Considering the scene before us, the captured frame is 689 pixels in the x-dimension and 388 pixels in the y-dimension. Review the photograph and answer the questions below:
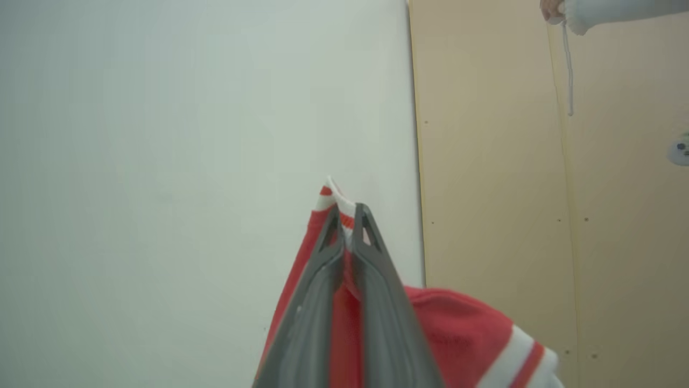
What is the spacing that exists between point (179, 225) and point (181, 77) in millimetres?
272

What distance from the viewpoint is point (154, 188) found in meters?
0.448

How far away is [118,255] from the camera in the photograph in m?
0.420

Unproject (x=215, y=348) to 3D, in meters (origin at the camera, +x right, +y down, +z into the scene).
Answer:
(-0.273, 0.303, 0.527)

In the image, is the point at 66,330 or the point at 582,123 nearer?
the point at 66,330

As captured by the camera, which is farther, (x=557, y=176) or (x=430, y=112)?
(x=430, y=112)

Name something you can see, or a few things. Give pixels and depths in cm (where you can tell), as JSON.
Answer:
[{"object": "red cloth", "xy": [458, 328]}, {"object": "beige panel", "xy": [485, 134], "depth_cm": 75.6}]

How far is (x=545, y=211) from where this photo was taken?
2.144ft

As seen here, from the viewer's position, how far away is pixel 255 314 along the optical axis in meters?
0.607

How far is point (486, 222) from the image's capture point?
0.743 m

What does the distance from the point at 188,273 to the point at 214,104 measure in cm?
33.1

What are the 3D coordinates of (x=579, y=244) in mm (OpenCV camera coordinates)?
(563, 97, 602)

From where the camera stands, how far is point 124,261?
0.425 metres

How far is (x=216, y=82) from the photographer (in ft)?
1.574

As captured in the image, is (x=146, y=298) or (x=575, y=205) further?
(x=575, y=205)

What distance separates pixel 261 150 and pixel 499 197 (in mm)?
645

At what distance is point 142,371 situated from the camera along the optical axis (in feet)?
1.392

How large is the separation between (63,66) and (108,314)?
0.380 metres
